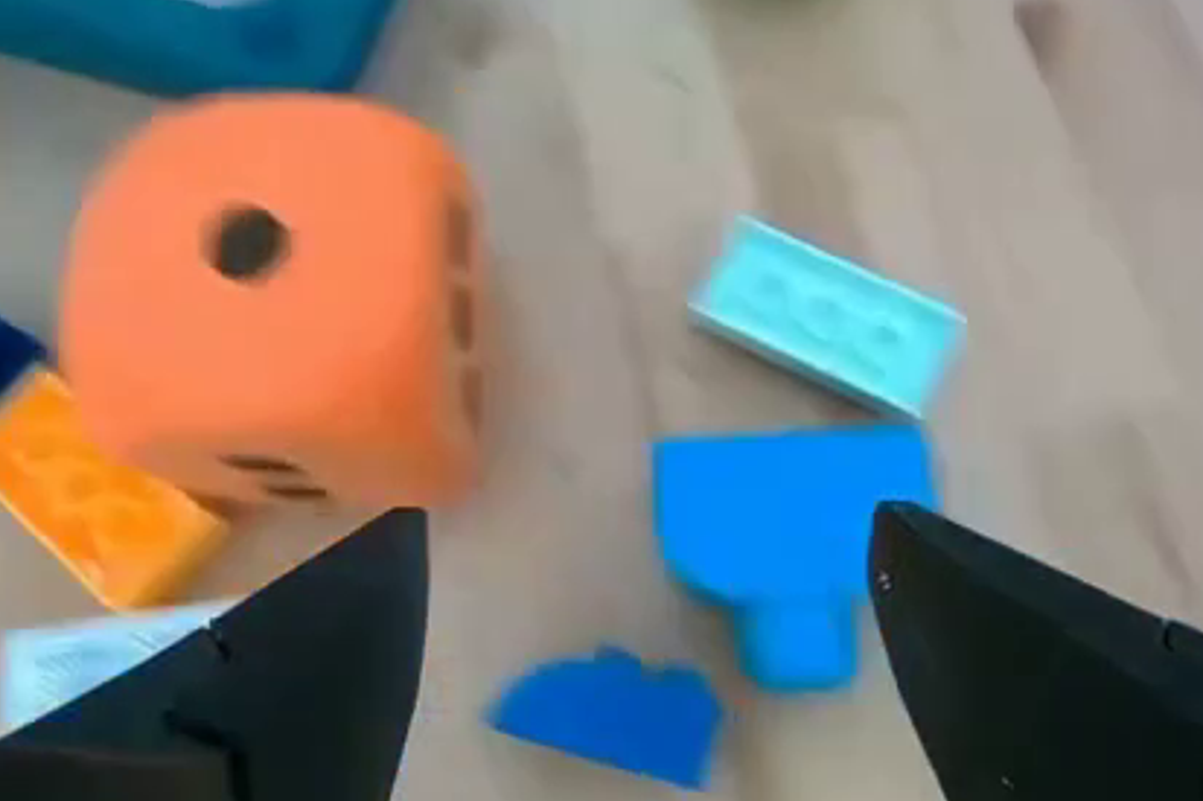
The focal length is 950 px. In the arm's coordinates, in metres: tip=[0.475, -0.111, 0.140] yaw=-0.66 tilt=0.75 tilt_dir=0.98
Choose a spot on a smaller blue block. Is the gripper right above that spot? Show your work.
Smaller blue block: at (610, 709)
Going straight down, the gripper lands at: (632, 651)
Error right in the image ~ -0.005 m
Error up in the image ~ -0.013 m
Image right, in the arm's axes = (cos(yaw), sin(yaw)) = (cos(-0.66), sin(-0.66)) = (0.790, -0.613)
Image up, in the arm's axes = (-sin(yaw), cos(yaw)) = (0.613, 0.790)
Move = error right * image right + error up * image up = -0.005 * (0.790, -0.613) + (-0.013) * (0.613, 0.790) = (-0.012, -0.007) m
Target = tip + move = (0.475, -0.111) + (-0.012, -0.007) = (0.463, -0.118) m
Length of the move = sqrt((-0.012)**2 + (-0.007)**2) = 0.014 m
Lined up (within 0.02 m)? 0.014 < 0.02, so yes
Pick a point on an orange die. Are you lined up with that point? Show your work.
Orange die: at (284, 289)
Going straight down, the gripper lands at: (632, 651)
Error right in the image ~ -0.069 m
Error up in the image ~ 0.064 m
Image right, in the arm's axes = (cos(yaw), sin(yaw)) = (cos(-0.66), sin(-0.66)) = (0.790, -0.613)
Image up, in the arm's axes = (-sin(yaw), cos(yaw)) = (0.613, 0.790)
Move = error right * image right + error up * image up = -0.069 * (0.790, -0.613) + 0.064 * (0.613, 0.790) = (-0.015, 0.093) m
Target = tip + move = (0.475, -0.111) + (-0.015, 0.093) = (0.460, -0.018) m
Length of the move = sqrt((-0.015)**2 + 0.093**2) = 0.094 m
Lined up (within 0.02 m)? 0.094 >= 0.02, so no
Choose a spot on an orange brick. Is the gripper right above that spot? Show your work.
Orange brick: at (94, 484)
Going straight down, the gripper lands at: (632, 651)
Error right in the image ~ -0.137 m
Error up in the image ~ 0.043 m
Image right, in the arm's axes = (cos(yaw), sin(yaw)) = (cos(-0.66), sin(-0.66)) = (0.790, -0.613)
Image up, in the arm's axes = (-sin(yaw), cos(yaw)) = (0.613, 0.790)
Move = error right * image right + error up * image up = -0.137 * (0.790, -0.613) + 0.043 * (0.613, 0.790) = (-0.082, 0.118) m
Target = tip + move = (0.475, -0.111) + (-0.082, 0.118) = (0.393, 0.007) m
Length of the move = sqrt((-0.082)**2 + 0.118**2) = 0.144 m
Lined up (within 0.02 m)? 0.144 >= 0.02, so no
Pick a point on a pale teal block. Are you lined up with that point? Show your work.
Pale teal block: at (831, 321)
Going straight down, the gripper lands at: (632, 651)
Error right in the image ~ 0.055 m
Error up in the image ~ 0.084 m
Image right, in the arm's axes = (cos(yaw), sin(yaw)) = (cos(-0.66), sin(-0.66)) = (0.790, -0.613)
Image up, in the arm's axes = (-sin(yaw), cos(yaw)) = (0.613, 0.790)
Move = error right * image right + error up * image up = 0.055 * (0.790, -0.613) + 0.084 * (0.613, 0.790) = (0.095, 0.033) m
Target = tip + move = (0.475, -0.111) + (0.095, 0.033) = (0.570, -0.078) m
Length of the move = sqrt(0.095**2 + 0.033**2) = 0.101 m
Lined up (within 0.02 m)? 0.101 >= 0.02, so no
